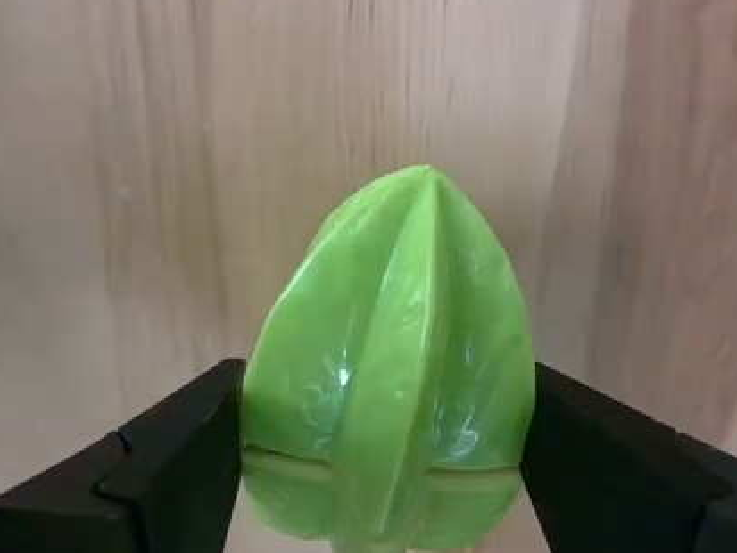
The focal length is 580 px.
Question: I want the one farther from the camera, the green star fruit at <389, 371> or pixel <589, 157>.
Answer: Pixel <589, 157>.

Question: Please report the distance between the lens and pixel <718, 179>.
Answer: 12.4 centimetres.

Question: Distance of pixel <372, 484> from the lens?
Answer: 8.6 centimetres.

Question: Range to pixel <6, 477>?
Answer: 13.0 centimetres.

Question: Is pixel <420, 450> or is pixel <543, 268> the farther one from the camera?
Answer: Pixel <543, 268>.

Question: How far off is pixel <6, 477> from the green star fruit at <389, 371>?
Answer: 10.5 centimetres.

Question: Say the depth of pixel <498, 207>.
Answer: 12.1 centimetres.

